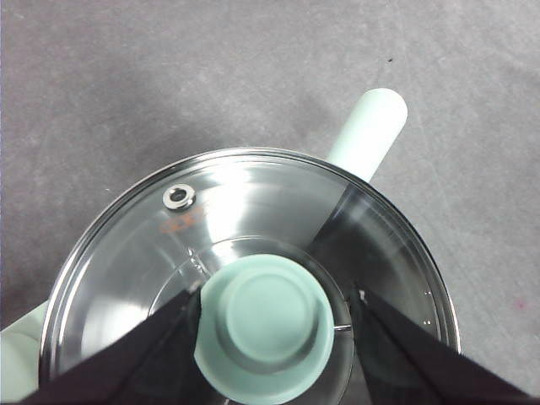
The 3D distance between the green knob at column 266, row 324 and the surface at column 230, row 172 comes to 3.1in.
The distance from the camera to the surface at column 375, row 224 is 7.0in.
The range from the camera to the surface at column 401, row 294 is 6.5in.
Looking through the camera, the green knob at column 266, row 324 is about 4.7in away.
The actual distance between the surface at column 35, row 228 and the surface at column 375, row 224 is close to 10.2in.
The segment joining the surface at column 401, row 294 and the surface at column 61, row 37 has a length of 15.1in.
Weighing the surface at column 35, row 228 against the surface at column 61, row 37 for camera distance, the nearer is the surface at column 35, row 228.
